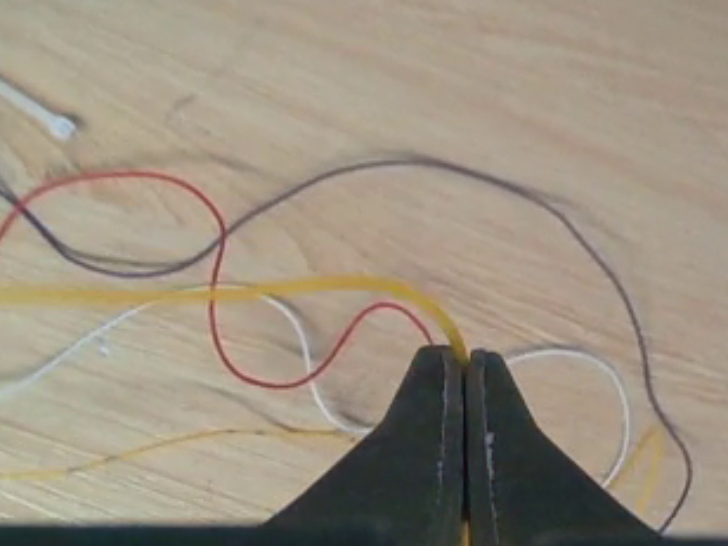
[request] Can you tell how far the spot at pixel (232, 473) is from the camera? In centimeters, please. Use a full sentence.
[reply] Along the camera's viewing axis, the spot at pixel (232, 473) is 39 cm out.
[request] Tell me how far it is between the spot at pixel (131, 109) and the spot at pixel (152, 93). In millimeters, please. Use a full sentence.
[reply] As the crow flies, the spot at pixel (131, 109) to the spot at pixel (152, 93) is 11 mm.
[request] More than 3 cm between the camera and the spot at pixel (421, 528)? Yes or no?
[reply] yes
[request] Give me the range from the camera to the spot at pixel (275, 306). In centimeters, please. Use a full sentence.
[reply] The distance from the camera to the spot at pixel (275, 306) is 40 cm.
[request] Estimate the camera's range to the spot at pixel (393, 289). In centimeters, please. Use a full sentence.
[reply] The camera is separated from the spot at pixel (393, 289) by 41 cm.
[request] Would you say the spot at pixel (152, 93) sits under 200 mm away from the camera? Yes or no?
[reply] no
